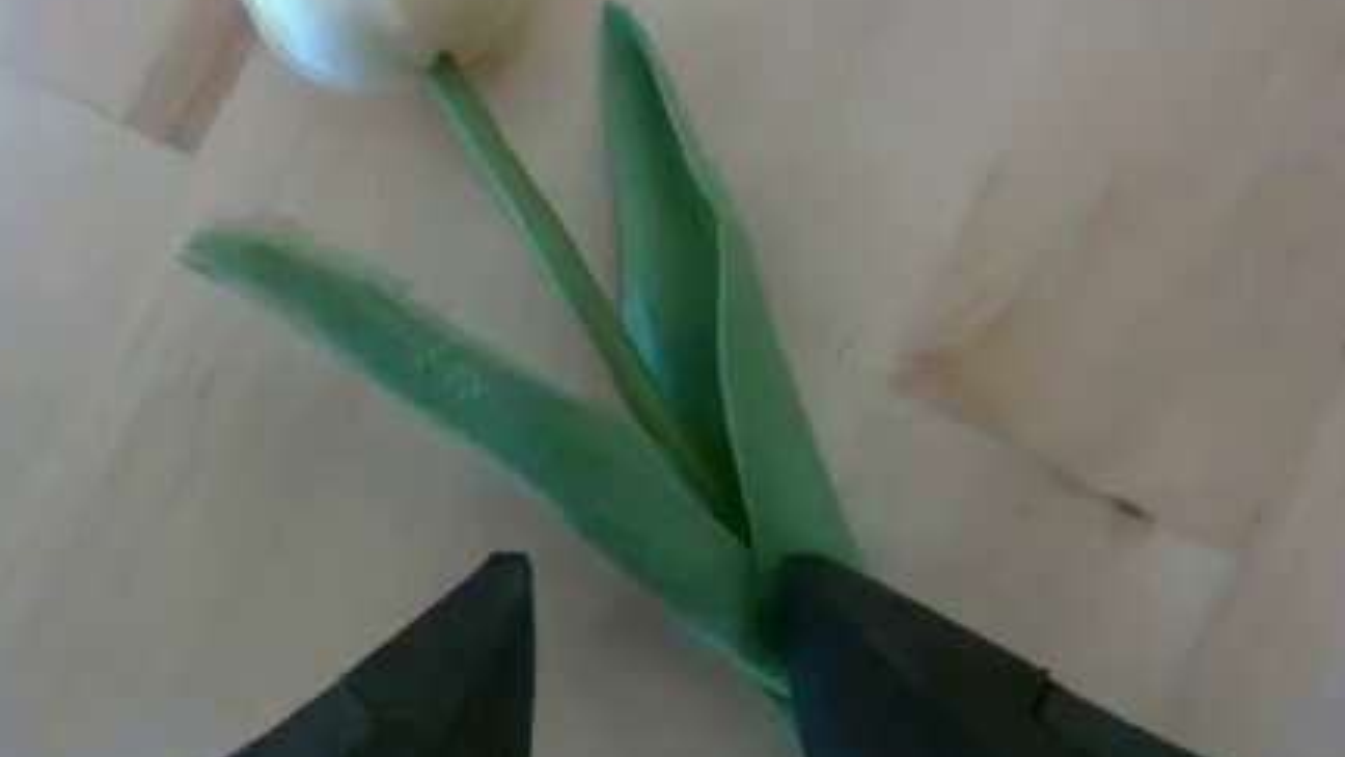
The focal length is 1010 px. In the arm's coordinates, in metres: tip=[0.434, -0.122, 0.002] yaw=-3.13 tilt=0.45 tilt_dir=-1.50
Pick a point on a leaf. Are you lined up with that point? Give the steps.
Leaf: at (552, 437)
Going straight down, the gripper lands at: (666, 596)
Error right in the image ≈ -0.013 m
Error up in the image ≈ 0.017 m
Image right, in the arm's axes = (cos(yaw), sin(yaw)) = (cos(-3.13), sin(-3.13)) = (-1.000, -0.012)
Image up, in the arm's axes = (-sin(yaw), cos(yaw)) = (0.012, -1.000)
Move = error right × image right + error up × image up = -0.013 × (-1.000, -0.012) + 0.017 × (0.012, -1.000) = (0.013, -0.017) m
Goal = tip + move = (0.434, -0.122) + (0.013, -0.017) = (0.447, -0.139) m
Length of the move = √(0.013² + (-0.017)²) = 0.021 m
Lined up (within 0.02 m)? 0.021 ≥ 0.02, so no
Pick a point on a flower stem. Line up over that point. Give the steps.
Flower stem: at (462, 110)
Going straight down, the gripper lands at: (666, 596)
Error right in the image ≈ -0.023 m
Error up in the image ≈ 0.056 m
Image right, in the arm's axes = (cos(yaw), sin(yaw)) = (cos(-3.13), sin(-3.13)) = (-1.000, -0.012)
Image up, in the arm's axes = (-sin(yaw), cos(yaw)) = (0.012, -1.000)
Move = error right × image right + error up × image up = -0.023 × (-1.000, -0.012) + 0.056 × (0.012, -1.000) = (0.024, -0.056) m
Goal = tip + move = (0.434, -0.122) + (0.024, -0.056) = (0.458, -0.178) m
Length of the move = √(0.024² + (-0.056)²) = 0.061 m
Lined up before moving (within 0.02 m)? 0.061 ≥ 0.02, so no
